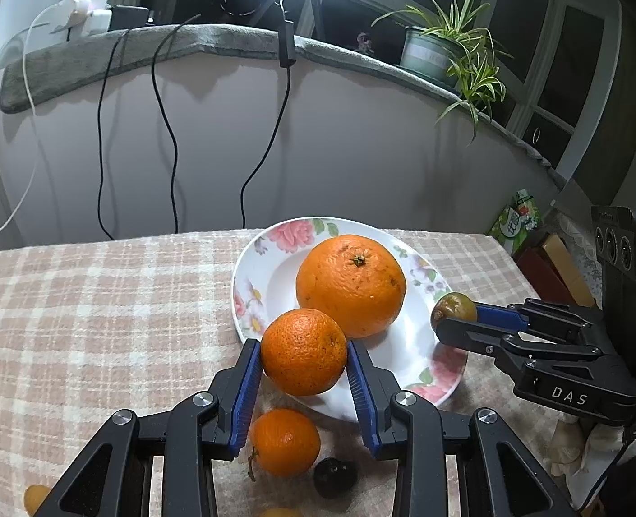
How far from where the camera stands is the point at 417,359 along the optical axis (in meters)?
0.182

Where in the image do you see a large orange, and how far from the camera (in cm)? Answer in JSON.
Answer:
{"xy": [350, 284], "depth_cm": 15.7}

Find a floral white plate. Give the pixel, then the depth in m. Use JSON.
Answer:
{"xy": [405, 362], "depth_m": 0.182}

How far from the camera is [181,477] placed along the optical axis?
0.137 ft

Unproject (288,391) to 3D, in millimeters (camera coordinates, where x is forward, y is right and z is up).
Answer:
(103, -11, -54)

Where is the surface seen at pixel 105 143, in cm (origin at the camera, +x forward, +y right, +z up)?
(27.3, -28.7, 16.4)

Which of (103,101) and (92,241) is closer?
(103,101)

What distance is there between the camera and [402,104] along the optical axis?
1.297 ft

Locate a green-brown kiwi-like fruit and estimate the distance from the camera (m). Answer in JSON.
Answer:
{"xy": [453, 309], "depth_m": 0.161}

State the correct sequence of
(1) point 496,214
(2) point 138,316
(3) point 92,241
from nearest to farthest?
(2) point 138,316
(3) point 92,241
(1) point 496,214

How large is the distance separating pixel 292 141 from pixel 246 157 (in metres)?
0.071

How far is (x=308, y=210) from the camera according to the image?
49.3 centimetres

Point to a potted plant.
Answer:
[445,51]

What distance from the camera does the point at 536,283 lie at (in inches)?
24.66

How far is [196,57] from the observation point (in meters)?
0.252

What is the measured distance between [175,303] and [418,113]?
46.5cm

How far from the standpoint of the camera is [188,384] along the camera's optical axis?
5.49 inches

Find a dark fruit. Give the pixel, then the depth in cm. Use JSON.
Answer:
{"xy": [335, 476], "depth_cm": 10.7}

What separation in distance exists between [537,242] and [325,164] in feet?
2.355

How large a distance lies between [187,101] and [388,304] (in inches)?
13.32

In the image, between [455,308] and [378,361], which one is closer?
[455,308]

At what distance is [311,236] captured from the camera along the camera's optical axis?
0.772ft
